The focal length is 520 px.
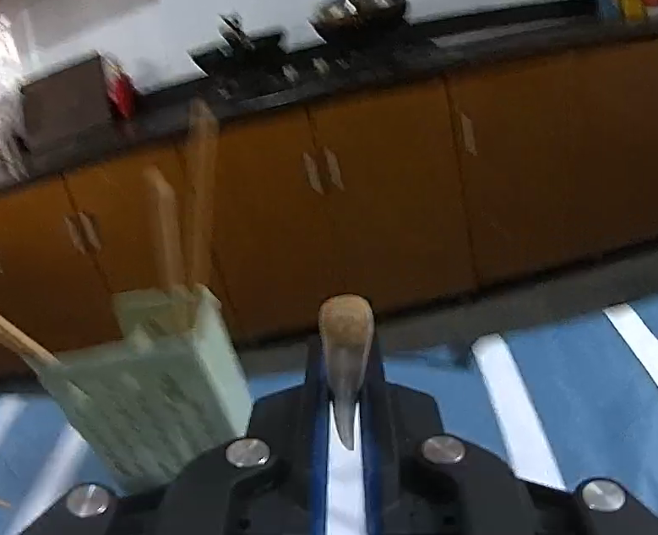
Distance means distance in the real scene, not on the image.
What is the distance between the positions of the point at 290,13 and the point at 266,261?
92.1 cm

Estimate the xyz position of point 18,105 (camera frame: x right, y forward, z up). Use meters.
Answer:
(-1.280, 1.771, 0.634)

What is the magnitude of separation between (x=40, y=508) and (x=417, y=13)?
73.35 inches

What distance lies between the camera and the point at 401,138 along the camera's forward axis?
4.487 ft

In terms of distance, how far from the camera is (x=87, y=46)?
175.4cm

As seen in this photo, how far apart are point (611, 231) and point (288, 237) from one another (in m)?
1.027

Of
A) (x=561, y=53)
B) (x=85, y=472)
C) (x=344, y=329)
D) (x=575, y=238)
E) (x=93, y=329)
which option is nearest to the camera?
(x=344, y=329)

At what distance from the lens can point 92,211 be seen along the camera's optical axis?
4.735ft

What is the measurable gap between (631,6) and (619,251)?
35.38 inches

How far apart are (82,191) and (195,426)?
1.308m

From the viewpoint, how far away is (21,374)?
173.2 centimetres

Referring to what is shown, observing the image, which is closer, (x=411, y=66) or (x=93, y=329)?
(x=411, y=66)

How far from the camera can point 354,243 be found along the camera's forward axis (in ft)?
4.940

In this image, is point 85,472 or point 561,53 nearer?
point 85,472

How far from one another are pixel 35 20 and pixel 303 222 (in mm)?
1438

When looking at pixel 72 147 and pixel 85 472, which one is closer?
pixel 85 472

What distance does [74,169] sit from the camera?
54.58 inches

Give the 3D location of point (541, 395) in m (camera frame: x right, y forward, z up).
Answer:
(0.164, 0.373, -0.103)

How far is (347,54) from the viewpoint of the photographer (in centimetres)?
152.9

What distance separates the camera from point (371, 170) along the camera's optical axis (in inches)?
55.39

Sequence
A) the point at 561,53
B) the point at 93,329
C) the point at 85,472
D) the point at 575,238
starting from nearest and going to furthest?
1. the point at 85,472
2. the point at 561,53
3. the point at 575,238
4. the point at 93,329

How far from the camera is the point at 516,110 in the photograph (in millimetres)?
1330

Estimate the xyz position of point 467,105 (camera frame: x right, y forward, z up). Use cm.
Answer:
(37.7, 132.7, 43.8)
